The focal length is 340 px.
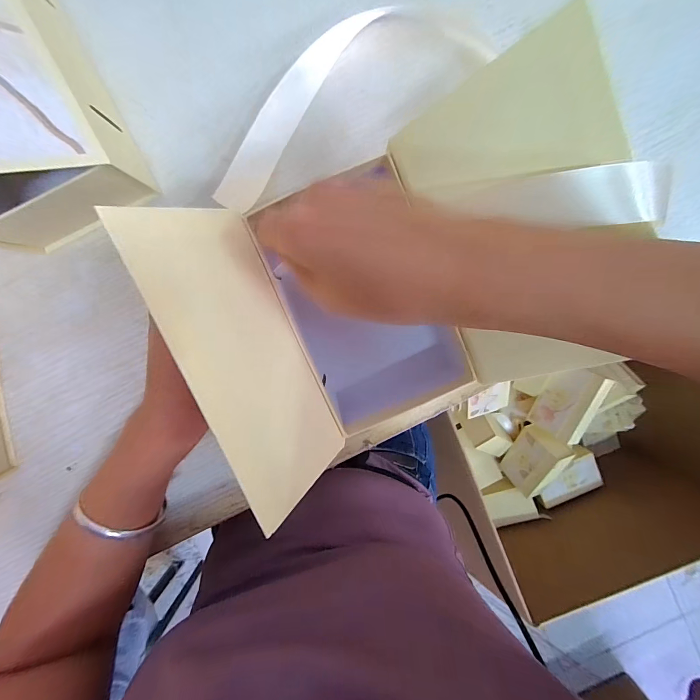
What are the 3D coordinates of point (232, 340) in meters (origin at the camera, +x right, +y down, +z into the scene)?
(-0.060, -0.005, 0.175)

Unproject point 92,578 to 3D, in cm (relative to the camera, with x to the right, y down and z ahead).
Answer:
(-17.3, 15.3, 23.0)

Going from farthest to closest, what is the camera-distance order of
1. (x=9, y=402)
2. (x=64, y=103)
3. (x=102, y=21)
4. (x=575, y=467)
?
(x=575, y=467), (x=9, y=402), (x=102, y=21), (x=64, y=103)

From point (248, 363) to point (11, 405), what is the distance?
24.0 cm

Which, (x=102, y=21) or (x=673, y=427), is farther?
(x=673, y=427)

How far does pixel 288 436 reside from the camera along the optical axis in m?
0.188

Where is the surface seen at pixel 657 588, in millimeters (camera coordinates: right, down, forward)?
(483, 375, 538)

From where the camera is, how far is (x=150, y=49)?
237mm

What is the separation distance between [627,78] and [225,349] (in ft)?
1.137

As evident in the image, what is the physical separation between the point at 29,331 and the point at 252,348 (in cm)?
21.6

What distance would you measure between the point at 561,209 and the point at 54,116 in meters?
0.271

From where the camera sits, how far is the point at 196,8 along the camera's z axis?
0.780 ft

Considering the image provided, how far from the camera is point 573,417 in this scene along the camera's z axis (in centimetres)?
73.9

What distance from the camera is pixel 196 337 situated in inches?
6.15

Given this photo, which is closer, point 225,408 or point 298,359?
point 225,408

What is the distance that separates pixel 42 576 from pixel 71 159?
0.260 metres

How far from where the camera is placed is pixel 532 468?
2.655ft

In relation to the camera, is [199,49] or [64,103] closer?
[64,103]

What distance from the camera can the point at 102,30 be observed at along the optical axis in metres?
0.233

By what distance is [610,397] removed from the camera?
745 mm

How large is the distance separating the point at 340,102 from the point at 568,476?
3.244 ft

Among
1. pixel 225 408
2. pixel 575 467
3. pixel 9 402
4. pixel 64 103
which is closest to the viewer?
pixel 225 408

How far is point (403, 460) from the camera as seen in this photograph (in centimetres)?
44.4
